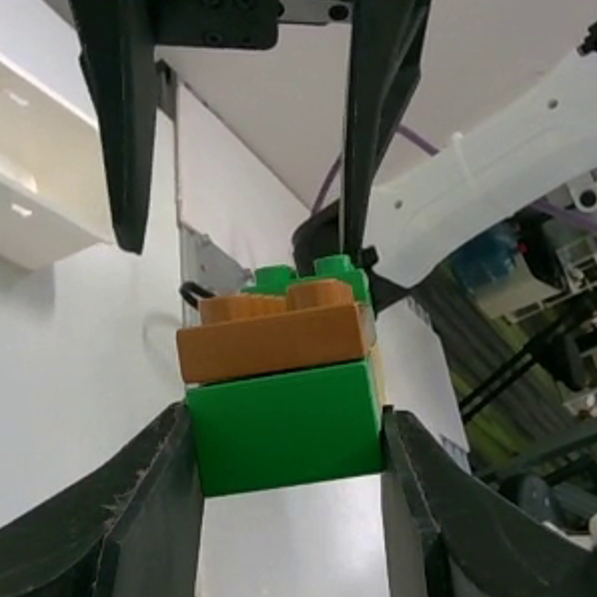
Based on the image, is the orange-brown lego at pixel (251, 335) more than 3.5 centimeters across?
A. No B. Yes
A.
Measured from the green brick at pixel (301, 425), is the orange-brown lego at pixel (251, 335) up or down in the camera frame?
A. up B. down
A.
